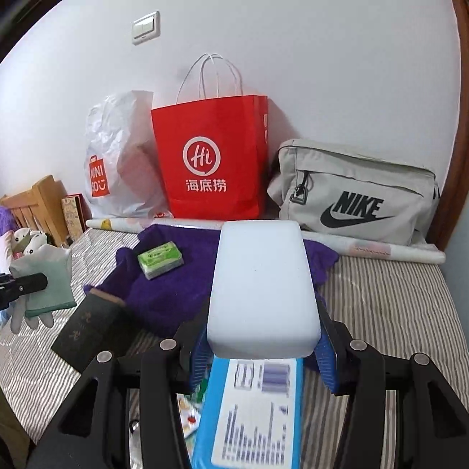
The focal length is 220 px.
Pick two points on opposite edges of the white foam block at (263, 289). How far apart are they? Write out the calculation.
Physical size ≈ 4.9 cm
Endpoints: (211, 289), (313, 289)
Apparent size = 313 − 211 = 102 px
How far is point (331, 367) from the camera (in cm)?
7.0
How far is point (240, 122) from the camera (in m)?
0.361
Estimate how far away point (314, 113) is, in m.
0.418
